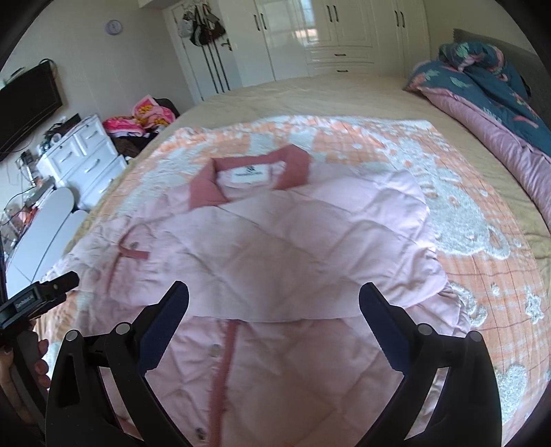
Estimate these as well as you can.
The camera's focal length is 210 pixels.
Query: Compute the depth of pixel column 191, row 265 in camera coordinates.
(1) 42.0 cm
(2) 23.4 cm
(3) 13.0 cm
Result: 2
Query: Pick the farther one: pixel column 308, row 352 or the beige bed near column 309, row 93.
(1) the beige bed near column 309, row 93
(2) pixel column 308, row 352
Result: 1
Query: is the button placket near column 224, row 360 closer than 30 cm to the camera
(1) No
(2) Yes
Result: 2
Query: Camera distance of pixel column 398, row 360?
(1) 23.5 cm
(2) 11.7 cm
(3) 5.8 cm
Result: 3
